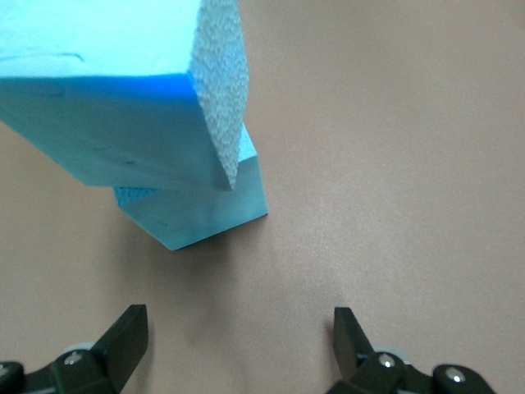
In this wrist-cam shot, is the block near (128, 89) on the left or the right side of the fingers?

left

